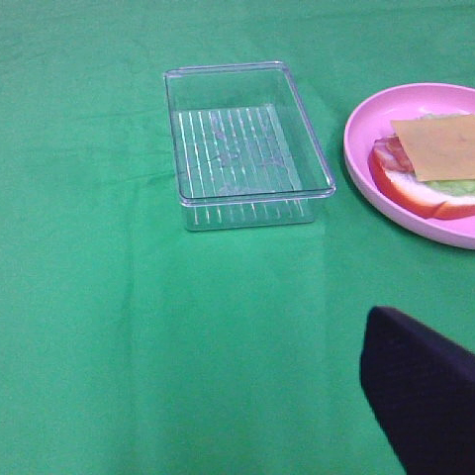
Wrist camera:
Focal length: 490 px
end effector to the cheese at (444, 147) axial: 0.356 metres
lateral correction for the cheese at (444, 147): Right 0.267 metres
